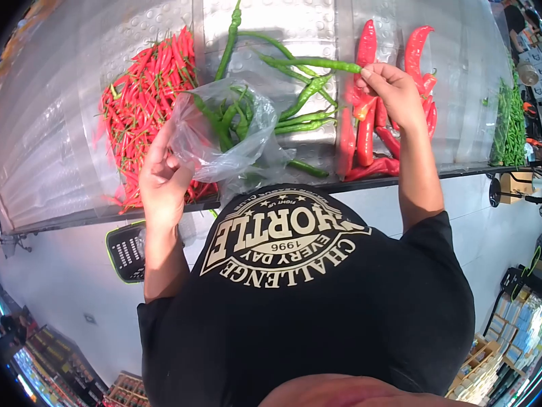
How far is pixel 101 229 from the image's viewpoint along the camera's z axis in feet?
4.471

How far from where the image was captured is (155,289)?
31.4cm

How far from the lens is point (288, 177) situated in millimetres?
530

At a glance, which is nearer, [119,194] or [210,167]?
[210,167]

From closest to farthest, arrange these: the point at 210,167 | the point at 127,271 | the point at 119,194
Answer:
the point at 210,167 < the point at 119,194 < the point at 127,271

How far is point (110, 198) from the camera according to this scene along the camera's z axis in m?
0.524

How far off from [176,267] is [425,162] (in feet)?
1.535

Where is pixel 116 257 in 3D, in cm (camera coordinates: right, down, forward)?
(-104.2, 35.9, 108.6)

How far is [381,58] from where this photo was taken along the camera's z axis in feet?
1.222

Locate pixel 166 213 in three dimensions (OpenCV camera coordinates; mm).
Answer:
(-142, 13, 257)

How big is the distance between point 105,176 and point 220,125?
41.4cm

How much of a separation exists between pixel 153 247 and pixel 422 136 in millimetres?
458

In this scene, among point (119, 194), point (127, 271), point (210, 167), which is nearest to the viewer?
point (210, 167)

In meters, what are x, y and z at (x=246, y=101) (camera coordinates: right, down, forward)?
(-0.051, -0.201, 0.379)

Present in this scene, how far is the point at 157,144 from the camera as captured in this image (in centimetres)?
25.1

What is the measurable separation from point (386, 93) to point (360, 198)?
142.2 cm

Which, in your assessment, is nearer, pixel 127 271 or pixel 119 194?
pixel 119 194

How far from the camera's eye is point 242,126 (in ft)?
1.288

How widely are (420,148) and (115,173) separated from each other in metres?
0.713

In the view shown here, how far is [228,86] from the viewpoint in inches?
13.67

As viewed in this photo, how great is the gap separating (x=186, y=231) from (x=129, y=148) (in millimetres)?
1078

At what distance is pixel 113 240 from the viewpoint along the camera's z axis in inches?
42.03
